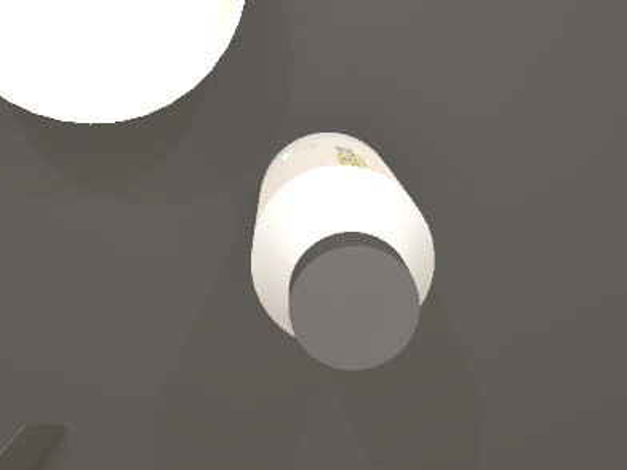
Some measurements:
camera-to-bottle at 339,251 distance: 18.3 cm
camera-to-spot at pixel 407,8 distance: 28.9 cm
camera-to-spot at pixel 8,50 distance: 27.0 cm
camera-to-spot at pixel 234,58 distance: 29.1 cm
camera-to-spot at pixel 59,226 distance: 30.4 cm
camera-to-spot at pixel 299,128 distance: 29.8 cm
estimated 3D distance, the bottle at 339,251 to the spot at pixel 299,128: 12.3 cm
